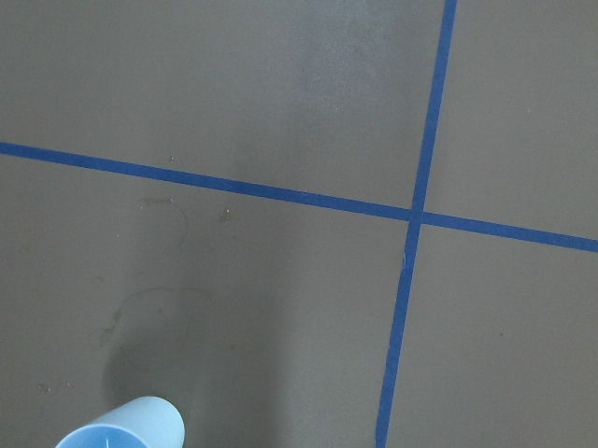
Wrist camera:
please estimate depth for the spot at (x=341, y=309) Around 34.9cm.
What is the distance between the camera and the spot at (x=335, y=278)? Around 35.0cm.
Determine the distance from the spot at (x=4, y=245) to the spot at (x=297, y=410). Around 27.8cm.
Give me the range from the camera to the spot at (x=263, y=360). Around 34.8cm.
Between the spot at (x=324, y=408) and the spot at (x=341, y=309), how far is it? Around 8.0cm.
